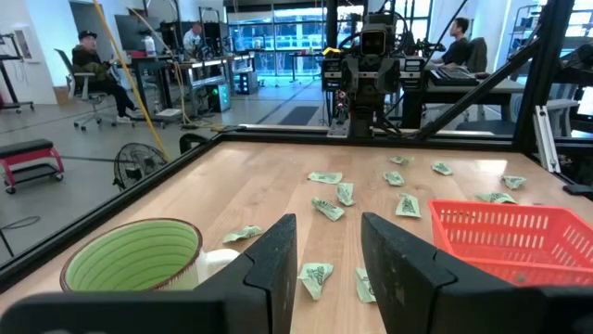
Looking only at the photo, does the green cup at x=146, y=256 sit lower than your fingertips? yes
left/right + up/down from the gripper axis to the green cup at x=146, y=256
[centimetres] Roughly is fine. left: 13 cm, then down: 9 cm
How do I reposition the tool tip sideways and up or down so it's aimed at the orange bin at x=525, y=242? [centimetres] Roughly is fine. right: 26 cm, then down: 15 cm
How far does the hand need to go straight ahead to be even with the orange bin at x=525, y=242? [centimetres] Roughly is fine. 21 cm
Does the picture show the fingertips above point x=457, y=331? yes
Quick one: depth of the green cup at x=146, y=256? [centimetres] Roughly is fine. 24 cm
